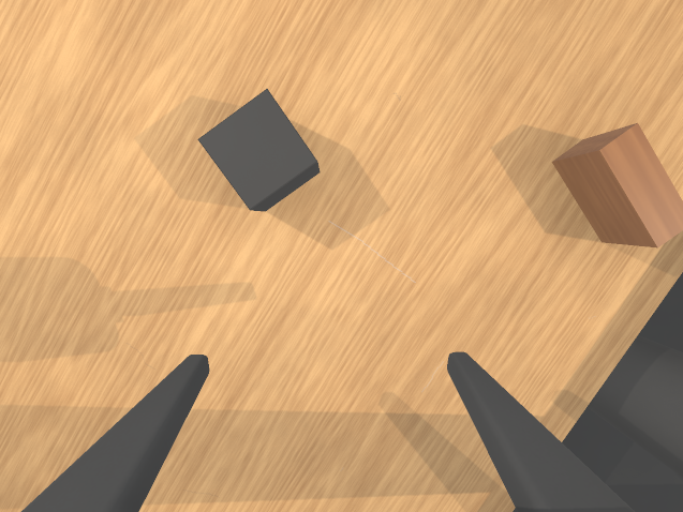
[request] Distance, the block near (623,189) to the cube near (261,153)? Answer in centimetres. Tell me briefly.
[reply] The block near (623,189) and the cube near (261,153) sit about 18.0 centimetres from each other.
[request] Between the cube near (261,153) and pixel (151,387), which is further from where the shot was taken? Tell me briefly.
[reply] Of the two, pixel (151,387) and the cube near (261,153), the farther is pixel (151,387).
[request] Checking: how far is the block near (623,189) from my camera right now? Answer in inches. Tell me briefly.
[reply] The distance from the camera to the block near (623,189) is 6.5 inches.
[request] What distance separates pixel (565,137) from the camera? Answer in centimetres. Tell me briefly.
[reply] The range from the camera to pixel (565,137) is 19.7 centimetres.
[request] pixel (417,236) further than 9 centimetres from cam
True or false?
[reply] true
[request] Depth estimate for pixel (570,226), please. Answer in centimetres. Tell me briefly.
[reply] Measured from the camera, pixel (570,226) is 20.4 centimetres away.
